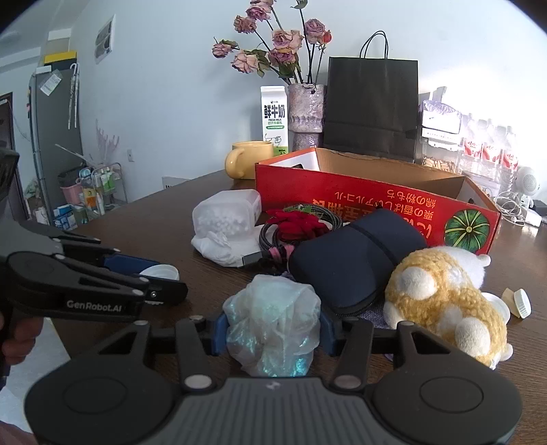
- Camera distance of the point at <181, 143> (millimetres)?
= 1143
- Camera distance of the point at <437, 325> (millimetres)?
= 129
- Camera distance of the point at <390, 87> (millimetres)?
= 506
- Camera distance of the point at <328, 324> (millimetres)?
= 103
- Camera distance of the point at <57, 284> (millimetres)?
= 89
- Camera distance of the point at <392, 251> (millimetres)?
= 196
